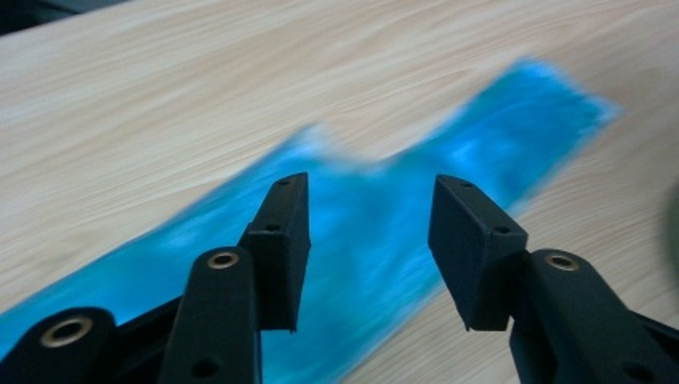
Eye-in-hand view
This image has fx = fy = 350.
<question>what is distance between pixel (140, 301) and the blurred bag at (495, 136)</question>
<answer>216mm</answer>
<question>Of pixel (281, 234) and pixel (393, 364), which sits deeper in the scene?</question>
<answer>Pixel (393, 364)</answer>
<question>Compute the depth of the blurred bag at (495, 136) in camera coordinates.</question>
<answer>212mm</answer>
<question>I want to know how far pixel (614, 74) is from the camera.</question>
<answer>236mm</answer>
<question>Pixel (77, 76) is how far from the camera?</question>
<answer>241mm</answer>
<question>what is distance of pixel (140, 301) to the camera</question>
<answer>168mm</answer>
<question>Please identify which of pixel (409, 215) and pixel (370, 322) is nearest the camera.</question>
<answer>Pixel (370, 322)</answer>
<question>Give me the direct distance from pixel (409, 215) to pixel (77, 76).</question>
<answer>246mm</answer>
